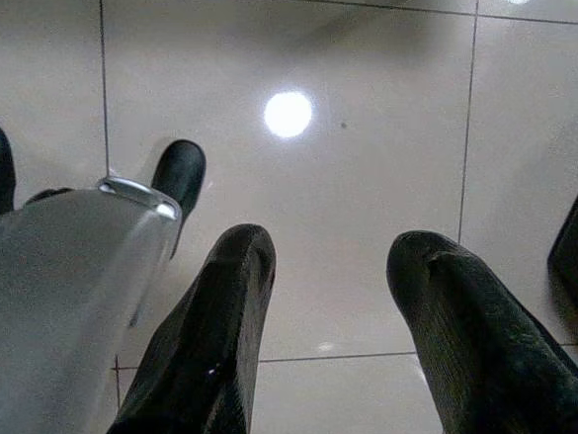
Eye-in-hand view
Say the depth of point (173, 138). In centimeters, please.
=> 58.3 cm.
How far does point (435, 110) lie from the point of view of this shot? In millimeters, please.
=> 632 mm.
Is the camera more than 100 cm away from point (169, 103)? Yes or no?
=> No.
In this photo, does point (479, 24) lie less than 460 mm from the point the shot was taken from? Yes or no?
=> No.
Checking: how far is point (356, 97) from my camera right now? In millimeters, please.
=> 610 mm.
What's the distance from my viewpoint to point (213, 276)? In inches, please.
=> 2.8 in.
